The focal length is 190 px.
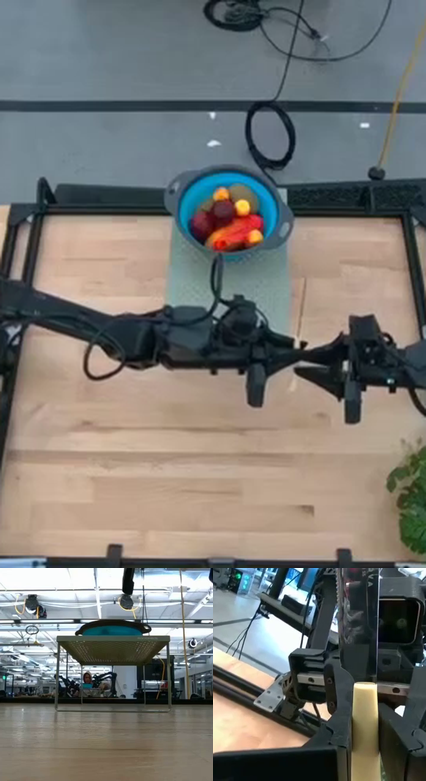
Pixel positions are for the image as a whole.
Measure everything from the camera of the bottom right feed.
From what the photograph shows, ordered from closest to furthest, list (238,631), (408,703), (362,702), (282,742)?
(362,702), (408,703), (282,742), (238,631)

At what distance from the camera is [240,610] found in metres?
3.620

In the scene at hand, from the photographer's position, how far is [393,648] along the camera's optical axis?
16.3 cm

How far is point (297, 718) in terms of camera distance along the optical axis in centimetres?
49.9

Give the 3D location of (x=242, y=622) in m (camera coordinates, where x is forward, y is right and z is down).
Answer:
(3.177, -1.177, -0.808)

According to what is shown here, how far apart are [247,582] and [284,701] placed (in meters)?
4.472

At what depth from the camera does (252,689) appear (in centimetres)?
52.7

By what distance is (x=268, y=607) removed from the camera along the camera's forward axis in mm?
956

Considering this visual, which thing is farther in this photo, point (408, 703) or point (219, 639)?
point (219, 639)

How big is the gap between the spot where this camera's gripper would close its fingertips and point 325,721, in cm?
44.1

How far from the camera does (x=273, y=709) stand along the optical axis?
0.488 m

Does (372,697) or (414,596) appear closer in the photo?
(372,697)

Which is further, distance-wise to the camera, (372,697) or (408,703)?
(408,703)

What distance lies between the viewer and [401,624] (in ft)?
0.509

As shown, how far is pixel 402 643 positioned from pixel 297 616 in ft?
2.615

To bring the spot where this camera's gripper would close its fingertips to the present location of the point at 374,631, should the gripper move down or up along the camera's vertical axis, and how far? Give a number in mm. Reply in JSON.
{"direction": "up", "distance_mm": 41}

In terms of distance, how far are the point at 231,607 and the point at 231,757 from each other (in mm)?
3960

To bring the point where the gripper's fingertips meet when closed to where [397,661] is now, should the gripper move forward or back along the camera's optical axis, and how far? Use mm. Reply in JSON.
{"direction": "forward", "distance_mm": 51}

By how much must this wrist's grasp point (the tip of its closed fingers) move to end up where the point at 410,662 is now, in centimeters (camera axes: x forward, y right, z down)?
(5.4, 5.5, -3.0)

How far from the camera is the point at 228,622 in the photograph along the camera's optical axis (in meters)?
2.964

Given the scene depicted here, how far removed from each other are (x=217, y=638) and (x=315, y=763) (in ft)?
8.895

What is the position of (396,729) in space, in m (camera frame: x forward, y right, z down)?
(0.069, 0.029, 0.021)

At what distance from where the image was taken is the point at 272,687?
56.3cm

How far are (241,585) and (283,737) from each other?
14.453 feet

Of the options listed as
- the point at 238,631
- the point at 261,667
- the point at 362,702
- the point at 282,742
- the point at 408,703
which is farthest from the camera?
the point at 238,631

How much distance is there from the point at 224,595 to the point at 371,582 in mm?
4392

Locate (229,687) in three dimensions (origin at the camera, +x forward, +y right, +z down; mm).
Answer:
(493, -214, 32)
